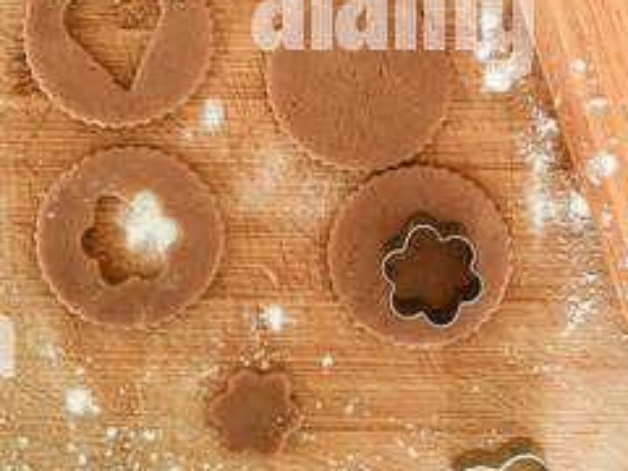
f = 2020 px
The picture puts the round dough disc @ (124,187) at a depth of 72 cm.
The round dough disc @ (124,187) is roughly 7 cm across.
